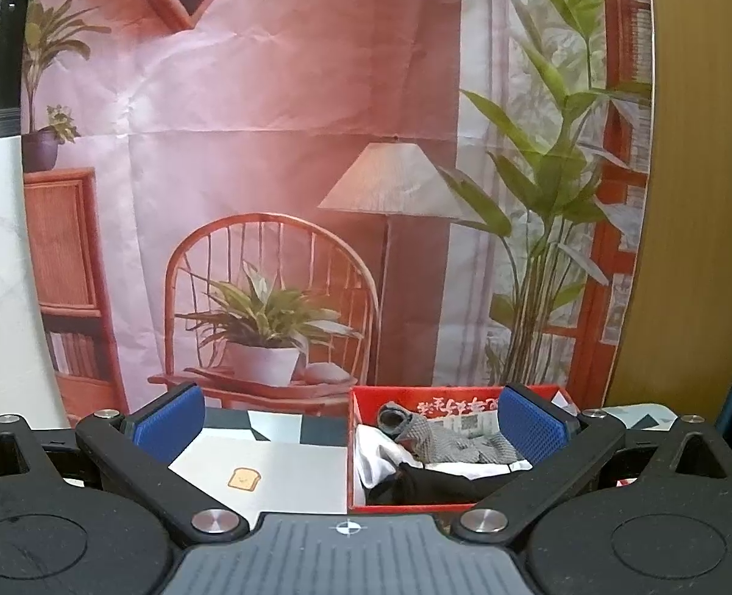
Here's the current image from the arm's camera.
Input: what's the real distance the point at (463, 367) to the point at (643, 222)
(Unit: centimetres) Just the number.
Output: 46.1
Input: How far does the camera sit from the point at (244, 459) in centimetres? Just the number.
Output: 64.3
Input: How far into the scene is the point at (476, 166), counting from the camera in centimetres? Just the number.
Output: 73.7
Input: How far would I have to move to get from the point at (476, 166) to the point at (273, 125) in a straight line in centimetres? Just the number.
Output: 34.9
